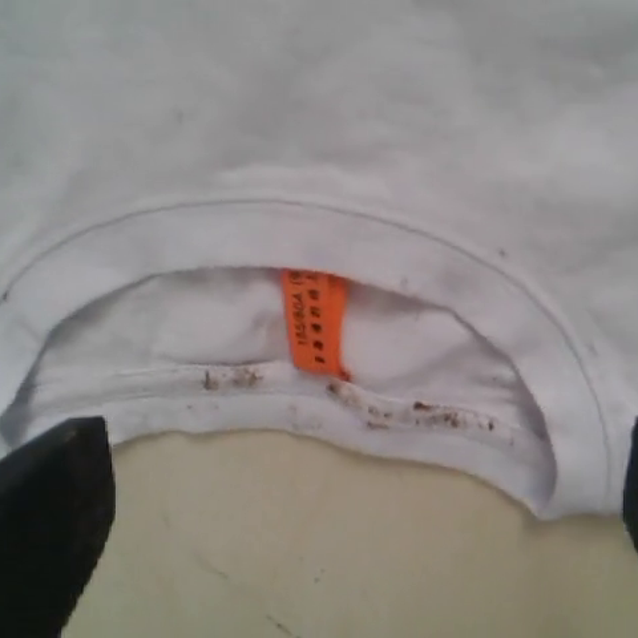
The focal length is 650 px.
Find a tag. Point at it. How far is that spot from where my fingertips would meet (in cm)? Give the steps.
Where the fingertips would meet: pixel (374, 464), depth ≈ 12.0 cm
Tag: pixel (317, 323), depth ≈ 18.6 cm
Forward = object depth - fingertip depth = 18.6 - 12.0 = 6.6 cm
Right of the fingertips ≈ -1.6 cm
Down from the fingertips ≈ -2.2 cm
Distance = sqrt(forward^2 + right^2 + down^2) = sqrt(6.6^2 + (-1.6)^2 + (-2.2)^2) = 7.1 cm
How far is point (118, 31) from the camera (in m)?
0.170
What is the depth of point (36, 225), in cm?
19.6
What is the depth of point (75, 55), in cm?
17.4
